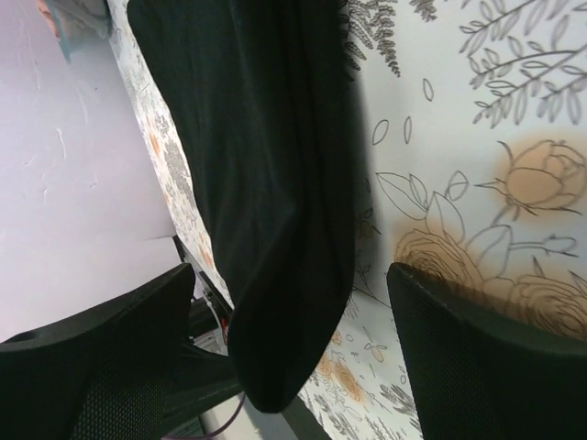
- Give the distance from the end effector fingertips to the black cloth at (258, 48).
(a) 3.9 cm (b) 8.5 cm (c) 18.6 cm
- (b) 8.5 cm
